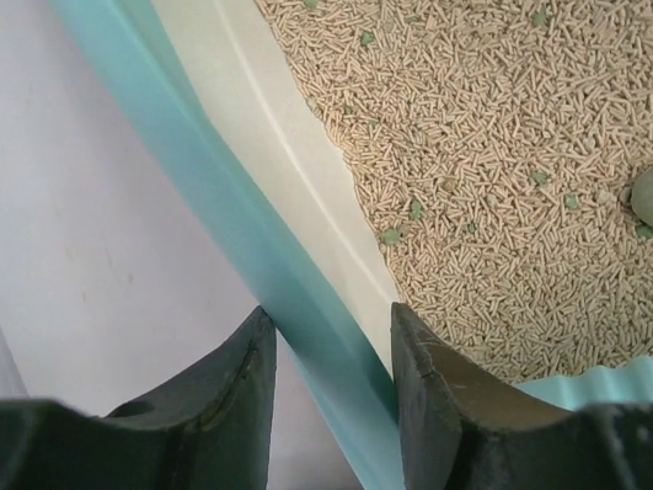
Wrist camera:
how far away is point (x=54, y=213) from the camera in this shot
Answer:
About 326 mm from the camera.
In this picture, how far from the camera is point (x=265, y=286)?
Answer:
About 127 mm.
How far is point (x=359, y=389) from point (x=541, y=156)?
Answer:
I get 136 mm.
